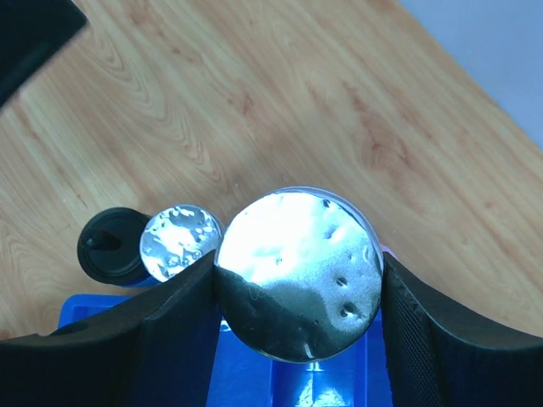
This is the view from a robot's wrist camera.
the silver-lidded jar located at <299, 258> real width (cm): 5.3
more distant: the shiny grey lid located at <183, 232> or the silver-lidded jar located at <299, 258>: shiny grey lid
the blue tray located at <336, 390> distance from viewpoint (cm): 37.6
